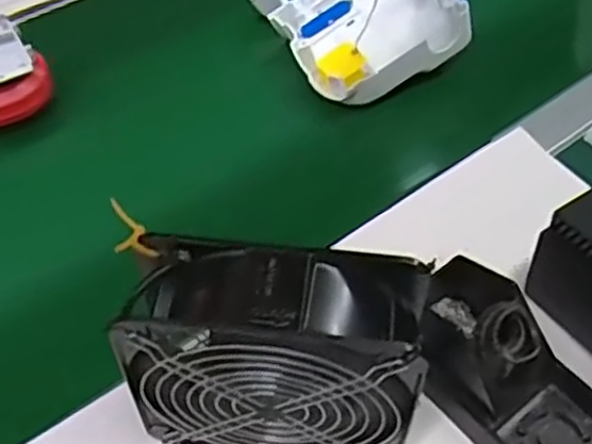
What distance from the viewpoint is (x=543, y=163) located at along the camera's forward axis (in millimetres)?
598

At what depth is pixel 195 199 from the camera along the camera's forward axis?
813 mm

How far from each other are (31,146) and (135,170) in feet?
0.353

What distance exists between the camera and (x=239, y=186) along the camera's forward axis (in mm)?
831

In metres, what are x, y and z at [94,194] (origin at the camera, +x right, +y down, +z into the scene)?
(-0.202, -0.028, 0.759)

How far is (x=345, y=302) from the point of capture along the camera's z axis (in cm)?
37.1

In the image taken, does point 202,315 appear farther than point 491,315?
No

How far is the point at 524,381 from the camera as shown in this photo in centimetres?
45.1

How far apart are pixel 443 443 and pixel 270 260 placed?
185 mm

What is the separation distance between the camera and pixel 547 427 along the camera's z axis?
1.515 feet

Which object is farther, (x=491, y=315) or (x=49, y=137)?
(x=49, y=137)

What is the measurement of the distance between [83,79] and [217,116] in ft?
0.477

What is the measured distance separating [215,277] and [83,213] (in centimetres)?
41.9

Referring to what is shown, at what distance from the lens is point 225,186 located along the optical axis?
82.6cm

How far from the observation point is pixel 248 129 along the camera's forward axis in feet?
2.716

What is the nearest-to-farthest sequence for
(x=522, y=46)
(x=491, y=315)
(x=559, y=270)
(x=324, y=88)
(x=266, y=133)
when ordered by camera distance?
(x=491, y=315)
(x=559, y=270)
(x=324, y=88)
(x=266, y=133)
(x=522, y=46)

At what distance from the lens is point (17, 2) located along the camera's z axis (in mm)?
738

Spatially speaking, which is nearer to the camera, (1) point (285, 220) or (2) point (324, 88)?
(2) point (324, 88)

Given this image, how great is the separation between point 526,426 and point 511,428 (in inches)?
0.40

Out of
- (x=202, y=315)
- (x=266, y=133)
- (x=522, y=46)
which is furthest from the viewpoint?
(x=522, y=46)

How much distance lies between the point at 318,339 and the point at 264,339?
25 mm

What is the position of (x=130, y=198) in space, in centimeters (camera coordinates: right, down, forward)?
(-17.0, -2.4, 78.0)

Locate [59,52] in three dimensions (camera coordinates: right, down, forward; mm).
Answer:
(-230, -165, 734)
